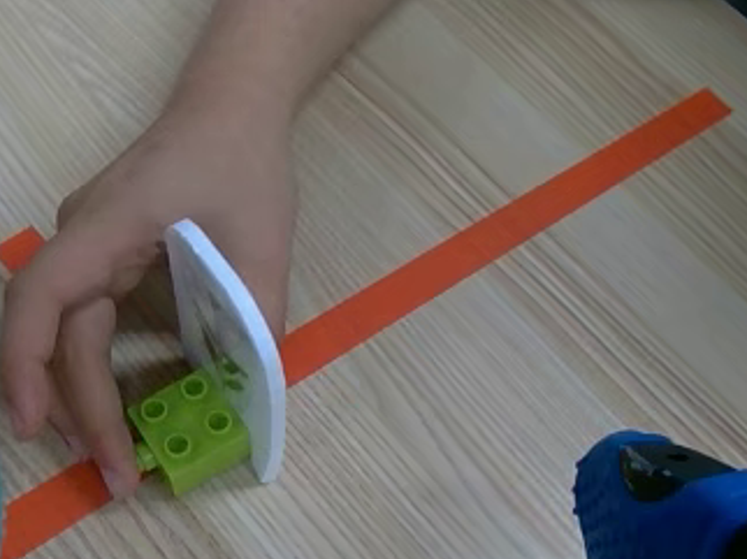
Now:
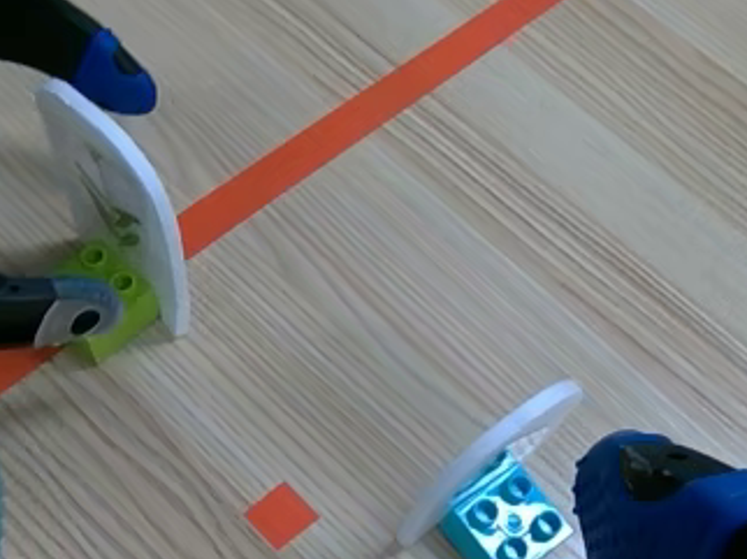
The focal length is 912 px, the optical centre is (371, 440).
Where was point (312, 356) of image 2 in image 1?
[405, 509]
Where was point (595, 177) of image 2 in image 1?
[712, 336]
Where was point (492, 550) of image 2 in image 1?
out of view
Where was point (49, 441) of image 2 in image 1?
out of view
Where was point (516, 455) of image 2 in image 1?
out of view
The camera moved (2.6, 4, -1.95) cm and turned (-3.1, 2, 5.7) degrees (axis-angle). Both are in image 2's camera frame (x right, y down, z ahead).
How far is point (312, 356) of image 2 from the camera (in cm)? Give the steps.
In image 1: (405, 509)
Lens distortion: small
With the camera's turn undone = (405, 509) rotated by (3.1, -2, -5.7) degrees = (377, 457)
Disparity in y = 457 - 356 = 101 px
Pixels from centre = 457 - 440 = 17 px
Depth = (focal length * move down - pixels from centre * move ahead) / disparity = (912 * 4 - 17 * (-1.95)) / 101 = (3648 - (-33.15)) / 101 = 3681.15 / 101 = 36.4 cm
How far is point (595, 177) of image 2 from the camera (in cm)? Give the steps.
In image 1: (712, 336)
Lens distortion: small
With the camera's turn undone = (712, 336) rotated by (3.1, -2, -5.7) degrees = (665, 256)
Disparity in y = 256 - 177 = 79 px
Pixels from centre = 256 - 440 = -184 px
Depth = (focal length * move down - pixels from centre * move ahead) / disparity = (912 * 4 - (-184) * (-1.95)) / 79 = (3648 - 358.8) / 79 = 3289.2 / 79 = 41.6 cm
